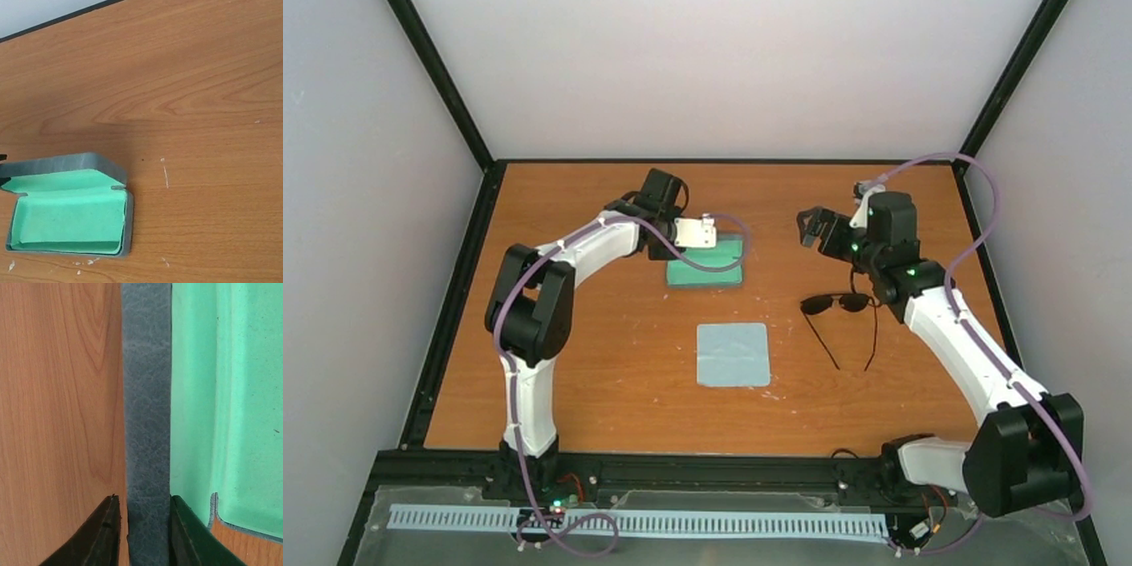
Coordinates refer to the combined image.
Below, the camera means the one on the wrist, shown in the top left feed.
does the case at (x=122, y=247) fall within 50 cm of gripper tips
Yes
